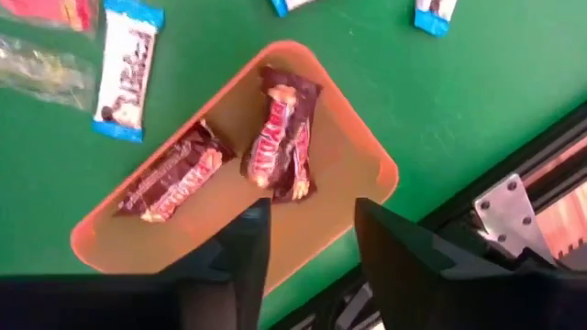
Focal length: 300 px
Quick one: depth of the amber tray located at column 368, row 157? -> I'd estimate 23 centimetres.
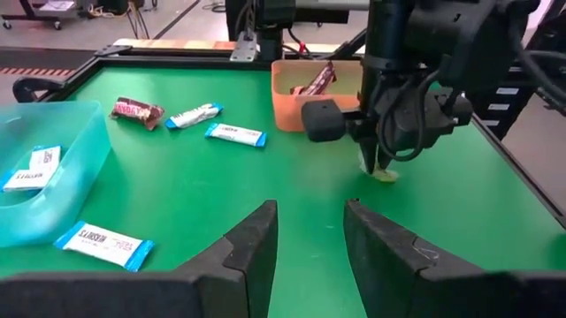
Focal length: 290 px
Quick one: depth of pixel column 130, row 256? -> I'd estimate 27 centimetres.
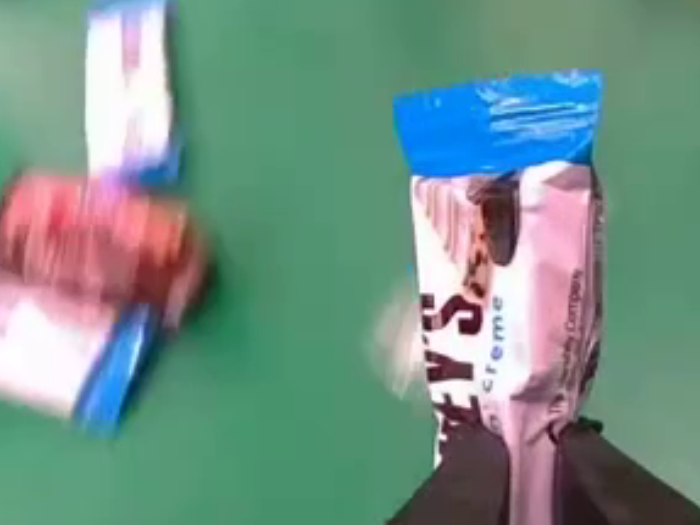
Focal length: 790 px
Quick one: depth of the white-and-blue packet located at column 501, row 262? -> I'd estimate 10 centimetres.
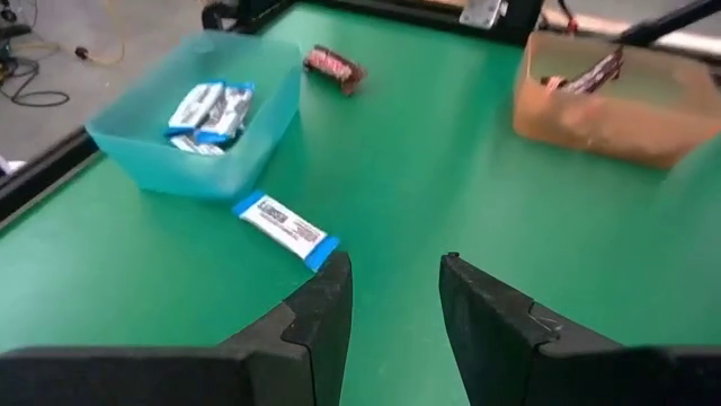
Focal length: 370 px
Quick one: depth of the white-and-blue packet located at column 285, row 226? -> I'd estimate 30 centimetres.
